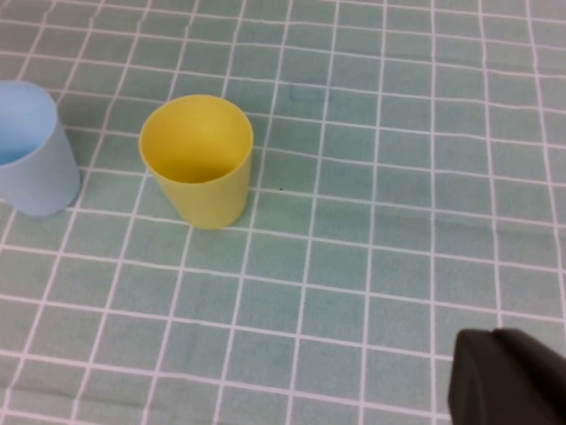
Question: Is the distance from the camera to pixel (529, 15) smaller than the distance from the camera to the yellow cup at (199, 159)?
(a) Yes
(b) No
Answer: (b) No

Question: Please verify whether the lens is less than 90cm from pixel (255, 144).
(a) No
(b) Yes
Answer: (b) Yes

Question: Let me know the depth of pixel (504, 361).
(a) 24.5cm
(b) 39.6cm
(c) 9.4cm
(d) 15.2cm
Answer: (c) 9.4cm

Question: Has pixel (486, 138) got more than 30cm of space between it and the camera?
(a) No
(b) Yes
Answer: (b) Yes

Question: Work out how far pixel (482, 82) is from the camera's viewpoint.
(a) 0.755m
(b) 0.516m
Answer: (b) 0.516m

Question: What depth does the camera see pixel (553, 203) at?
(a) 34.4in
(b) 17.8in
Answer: (b) 17.8in

